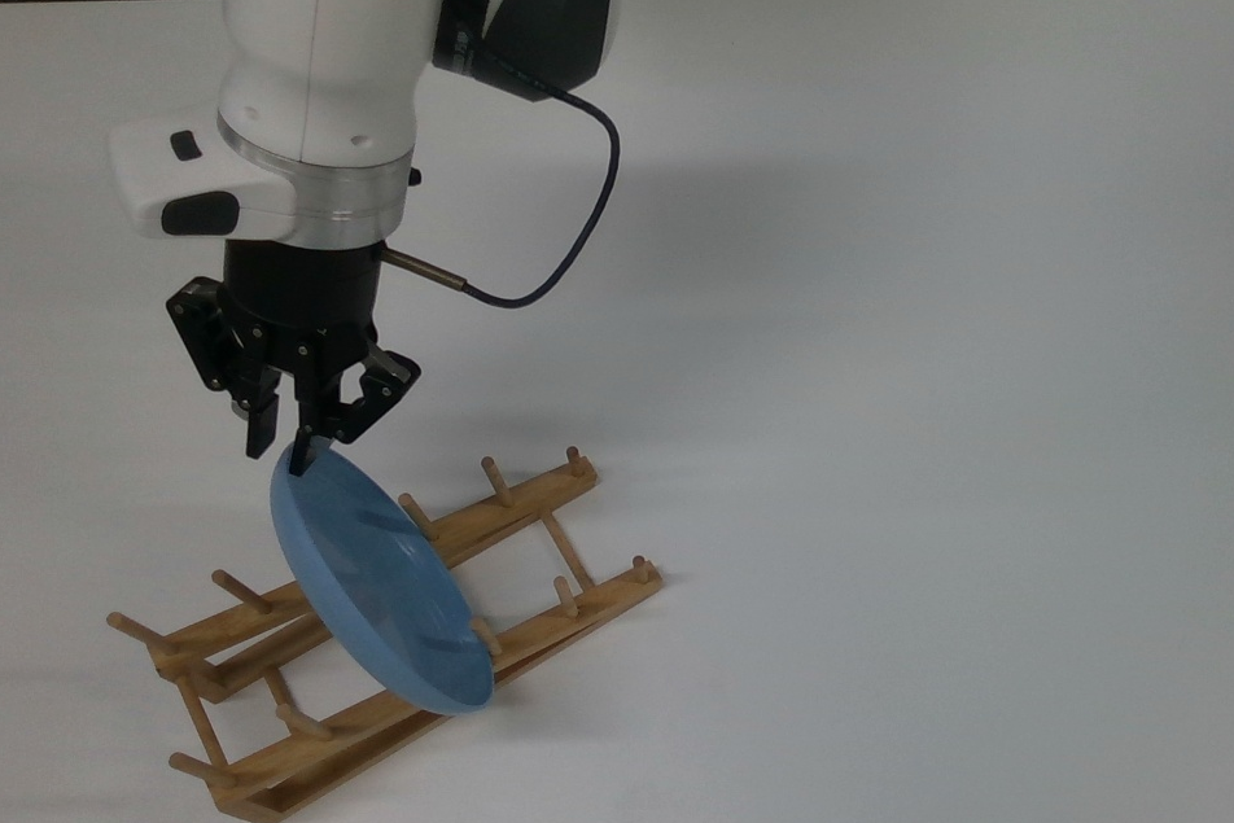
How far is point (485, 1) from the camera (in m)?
0.557
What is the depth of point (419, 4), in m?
0.492
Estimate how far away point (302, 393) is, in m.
0.630
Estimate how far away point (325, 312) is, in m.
0.581
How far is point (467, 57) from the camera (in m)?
0.583
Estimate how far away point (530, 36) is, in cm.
56.9
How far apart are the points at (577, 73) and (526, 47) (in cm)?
3.4
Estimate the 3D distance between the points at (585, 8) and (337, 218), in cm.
15.8
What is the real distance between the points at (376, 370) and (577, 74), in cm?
19.2
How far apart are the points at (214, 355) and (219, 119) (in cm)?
16.2
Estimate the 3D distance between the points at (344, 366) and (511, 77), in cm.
17.8
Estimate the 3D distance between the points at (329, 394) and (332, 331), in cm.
5.6
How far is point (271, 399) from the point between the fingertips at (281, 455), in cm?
3.8
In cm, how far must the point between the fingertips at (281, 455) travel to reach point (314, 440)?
3.8
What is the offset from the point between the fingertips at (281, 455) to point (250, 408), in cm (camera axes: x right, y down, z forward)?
-0.3, -2.8, -3.5
